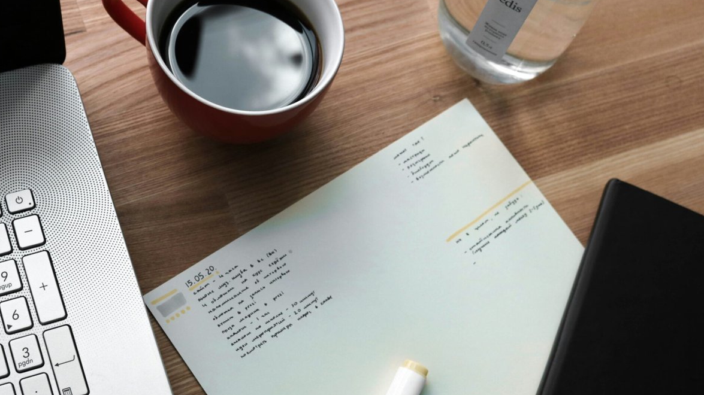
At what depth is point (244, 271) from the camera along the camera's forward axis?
50cm

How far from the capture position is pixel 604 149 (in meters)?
0.59

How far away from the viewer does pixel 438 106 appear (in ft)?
1.90

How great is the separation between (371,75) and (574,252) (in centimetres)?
21

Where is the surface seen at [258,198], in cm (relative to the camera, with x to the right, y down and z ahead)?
(-7, 0, 52)

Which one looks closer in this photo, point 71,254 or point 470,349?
point 71,254

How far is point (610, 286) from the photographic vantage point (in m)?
0.53

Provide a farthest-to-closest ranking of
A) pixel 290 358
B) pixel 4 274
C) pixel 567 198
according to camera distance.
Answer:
1. pixel 567 198
2. pixel 290 358
3. pixel 4 274

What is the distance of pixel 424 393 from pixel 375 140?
20cm

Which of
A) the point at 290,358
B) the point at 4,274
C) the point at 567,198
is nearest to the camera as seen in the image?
the point at 4,274

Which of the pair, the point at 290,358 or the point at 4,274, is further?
the point at 290,358

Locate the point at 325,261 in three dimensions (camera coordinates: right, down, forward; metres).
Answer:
(-0.02, 0.05, 0.51)

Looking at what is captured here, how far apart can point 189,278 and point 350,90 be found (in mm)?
199

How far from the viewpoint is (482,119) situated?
58 cm

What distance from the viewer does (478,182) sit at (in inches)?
22.1

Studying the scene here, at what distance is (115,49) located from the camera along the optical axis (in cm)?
54

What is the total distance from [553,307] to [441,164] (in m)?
0.14

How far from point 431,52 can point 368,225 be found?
0.17 metres

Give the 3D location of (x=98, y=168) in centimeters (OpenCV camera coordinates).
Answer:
(-17, -2, 45)

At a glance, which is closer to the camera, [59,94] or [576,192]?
[59,94]

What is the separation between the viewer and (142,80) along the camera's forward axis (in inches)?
21.0

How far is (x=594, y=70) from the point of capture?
24.4 inches

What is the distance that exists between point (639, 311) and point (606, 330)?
30 mm
